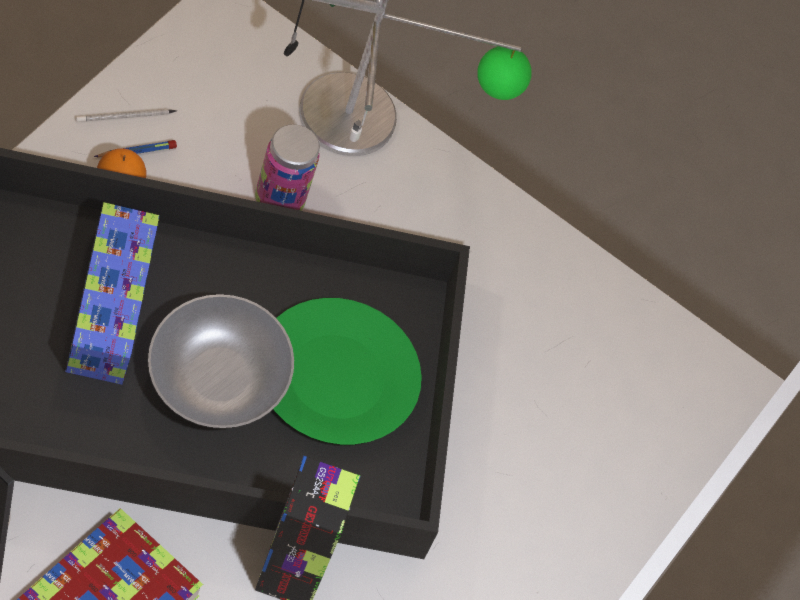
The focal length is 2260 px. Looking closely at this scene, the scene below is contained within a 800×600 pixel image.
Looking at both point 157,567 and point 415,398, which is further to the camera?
point 415,398

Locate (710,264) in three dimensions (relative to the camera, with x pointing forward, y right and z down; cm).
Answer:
(384.0, 52.9, -6.0)

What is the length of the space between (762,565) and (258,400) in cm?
118.0

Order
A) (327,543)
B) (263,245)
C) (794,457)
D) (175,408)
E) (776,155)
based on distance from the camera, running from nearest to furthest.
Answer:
(327,543), (175,408), (263,245), (794,457), (776,155)

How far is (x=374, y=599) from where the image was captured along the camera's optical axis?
103.07 inches

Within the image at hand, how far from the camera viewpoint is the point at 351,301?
9.165ft

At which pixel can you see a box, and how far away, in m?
(112, 294), 2.673 m

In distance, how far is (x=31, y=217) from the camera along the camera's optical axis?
109.63 inches

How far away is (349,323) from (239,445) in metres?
0.220

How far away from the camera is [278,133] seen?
2777 millimetres

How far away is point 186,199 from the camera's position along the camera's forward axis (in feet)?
9.091

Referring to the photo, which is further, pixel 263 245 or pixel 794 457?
pixel 794 457

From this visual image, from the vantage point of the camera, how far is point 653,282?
379.6 centimetres

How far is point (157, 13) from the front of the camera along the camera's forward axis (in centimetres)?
387.2

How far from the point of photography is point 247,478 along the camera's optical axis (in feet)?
8.731

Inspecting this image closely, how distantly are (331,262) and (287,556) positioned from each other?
47.8cm

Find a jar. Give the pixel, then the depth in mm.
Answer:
[288,167], 2767 mm

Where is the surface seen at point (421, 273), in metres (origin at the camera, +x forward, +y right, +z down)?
(2.852, 0.027, -0.034)

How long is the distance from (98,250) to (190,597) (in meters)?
0.441
